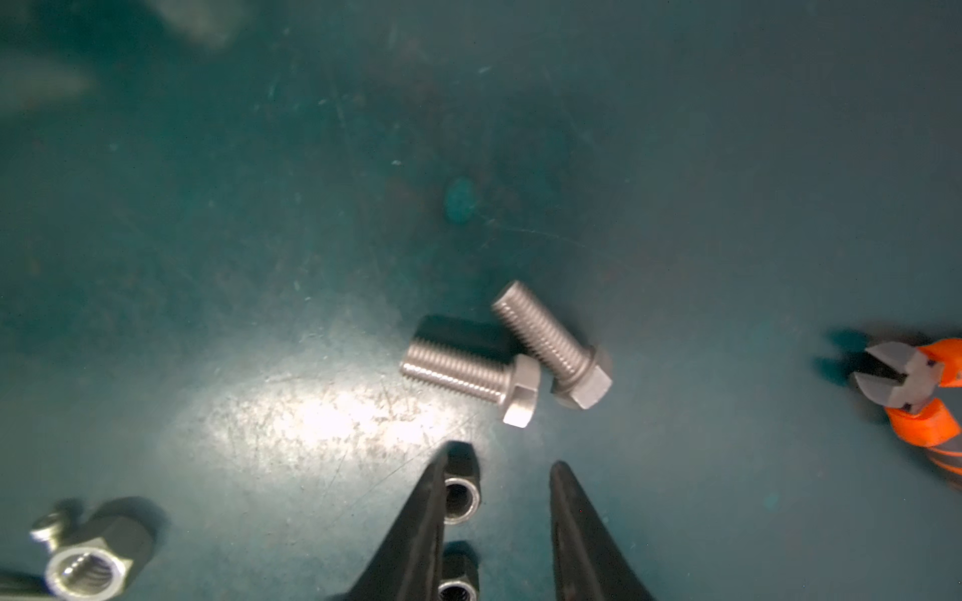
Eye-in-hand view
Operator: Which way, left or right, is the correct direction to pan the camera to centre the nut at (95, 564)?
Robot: left
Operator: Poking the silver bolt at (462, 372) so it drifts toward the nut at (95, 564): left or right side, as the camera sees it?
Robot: right
